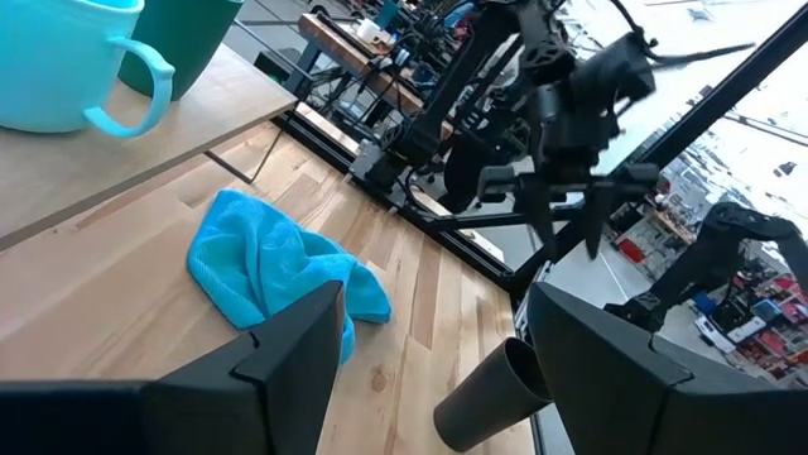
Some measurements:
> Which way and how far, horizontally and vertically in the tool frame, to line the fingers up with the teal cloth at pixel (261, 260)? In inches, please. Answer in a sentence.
To center the teal cloth at pixel (261, 260) on the tool axis, the gripper moves 6.7 inches left and 5.0 inches down.
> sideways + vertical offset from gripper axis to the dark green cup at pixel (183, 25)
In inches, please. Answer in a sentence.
To line the gripper up with the dark green cup at pixel (183, 25) in its own frame, it should move 6.9 inches left and 3.8 inches up.
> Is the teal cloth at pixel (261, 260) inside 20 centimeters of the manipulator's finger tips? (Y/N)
N
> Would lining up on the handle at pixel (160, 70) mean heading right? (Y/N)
N
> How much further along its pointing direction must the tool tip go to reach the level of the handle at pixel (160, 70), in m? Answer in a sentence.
The gripper's remaining advance to be level with the handle at pixel (160, 70) is 0.142 meters.
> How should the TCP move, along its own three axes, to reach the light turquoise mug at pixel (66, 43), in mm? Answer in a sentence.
The hand-frame displacement from the fingertips to the light turquoise mug at pixel (66, 43) is 183 millimeters left, 74 millimeters up and 127 millimeters forward.
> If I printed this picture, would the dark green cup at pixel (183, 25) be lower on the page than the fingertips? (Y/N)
N.
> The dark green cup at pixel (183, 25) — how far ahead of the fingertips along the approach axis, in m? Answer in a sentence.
The axial distance from the jaws to the dark green cup at pixel (183, 25) is 0.237 meters.
